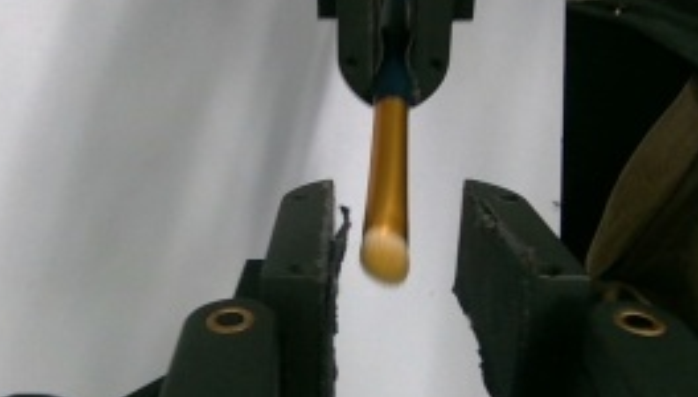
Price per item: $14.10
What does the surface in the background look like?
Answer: It is a plain, pale white or light grey surface with soft shadows on it.
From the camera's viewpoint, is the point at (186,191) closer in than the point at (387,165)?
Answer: No
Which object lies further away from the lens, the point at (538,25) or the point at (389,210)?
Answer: point at (538,25)
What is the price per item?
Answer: The price per item is $14.10.
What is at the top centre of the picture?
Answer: It is a dark gripper holding the end of a slim rod.
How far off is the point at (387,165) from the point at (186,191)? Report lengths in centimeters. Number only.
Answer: 11.7
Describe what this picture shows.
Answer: Two dark gripper jaws are open on either side of a slim golden-brown rod, which is held from above by another dark gripper in front of a pale surface.
